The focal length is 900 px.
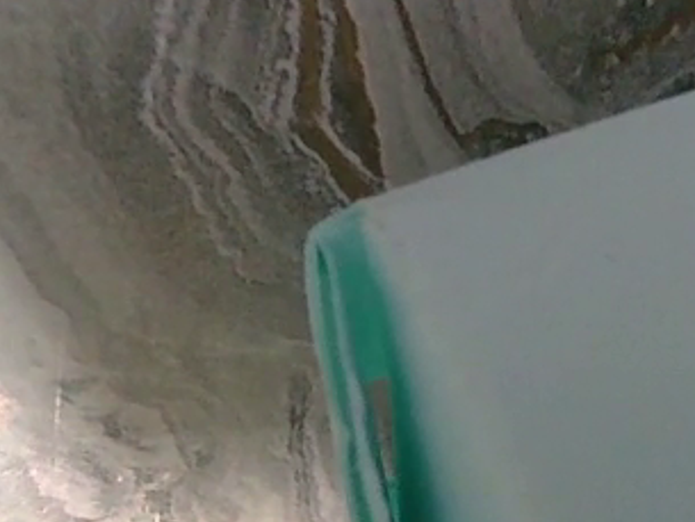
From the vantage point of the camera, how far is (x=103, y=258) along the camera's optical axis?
7.9 cm

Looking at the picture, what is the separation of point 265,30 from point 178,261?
0.071 ft

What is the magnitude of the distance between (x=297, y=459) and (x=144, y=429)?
1.8 centimetres

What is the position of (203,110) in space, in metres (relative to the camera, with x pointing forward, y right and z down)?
(0.075, -0.011, -0.012)

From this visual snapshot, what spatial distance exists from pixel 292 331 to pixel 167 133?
25 mm

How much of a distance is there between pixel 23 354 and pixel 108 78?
2.6cm

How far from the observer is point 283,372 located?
0.304ft

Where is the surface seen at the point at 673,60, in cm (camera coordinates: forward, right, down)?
(8.7, 3.2, -2.0)

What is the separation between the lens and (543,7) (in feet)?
0.261

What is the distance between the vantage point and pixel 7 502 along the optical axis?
0.090 meters

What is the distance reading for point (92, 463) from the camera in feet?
0.298

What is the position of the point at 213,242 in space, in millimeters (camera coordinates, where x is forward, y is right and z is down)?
(82, -12, -1)

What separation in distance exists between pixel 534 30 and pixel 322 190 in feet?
0.077

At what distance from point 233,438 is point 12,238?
0.105ft

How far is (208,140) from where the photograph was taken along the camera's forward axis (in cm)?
7.7

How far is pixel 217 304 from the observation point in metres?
0.086

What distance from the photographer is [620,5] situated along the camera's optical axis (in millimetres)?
82

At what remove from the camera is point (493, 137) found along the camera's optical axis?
3.36 inches
